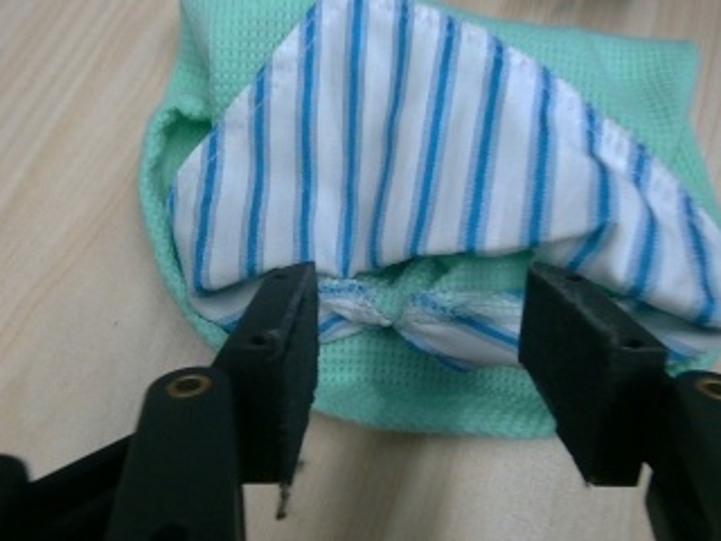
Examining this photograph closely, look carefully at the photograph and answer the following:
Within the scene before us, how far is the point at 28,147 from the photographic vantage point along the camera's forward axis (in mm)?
163

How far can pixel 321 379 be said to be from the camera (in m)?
0.14

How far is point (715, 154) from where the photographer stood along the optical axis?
0.16m

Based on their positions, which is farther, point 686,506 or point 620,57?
point 620,57

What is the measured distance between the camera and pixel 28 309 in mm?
148

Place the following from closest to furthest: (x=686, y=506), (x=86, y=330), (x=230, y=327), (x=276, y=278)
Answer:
(x=686, y=506) < (x=276, y=278) < (x=230, y=327) < (x=86, y=330)

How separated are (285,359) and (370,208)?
0.07 meters

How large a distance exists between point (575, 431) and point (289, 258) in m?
0.07

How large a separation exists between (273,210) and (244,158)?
0.052ft

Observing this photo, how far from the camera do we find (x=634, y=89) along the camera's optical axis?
0.16 meters

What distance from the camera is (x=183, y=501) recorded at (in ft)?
0.16

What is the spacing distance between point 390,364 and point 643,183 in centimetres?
7.9

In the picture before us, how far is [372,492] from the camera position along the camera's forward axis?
5.23 inches

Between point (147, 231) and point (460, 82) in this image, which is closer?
point (460, 82)

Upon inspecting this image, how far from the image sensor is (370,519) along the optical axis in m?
0.13

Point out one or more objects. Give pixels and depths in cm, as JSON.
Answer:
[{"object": "folded striped cloth", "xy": [442, 170], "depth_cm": 12.6}]

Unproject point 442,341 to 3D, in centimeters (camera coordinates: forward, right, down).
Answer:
(12.8, 2.2, 1.9)

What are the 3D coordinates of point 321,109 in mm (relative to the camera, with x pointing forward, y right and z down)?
(133, -11, -44)
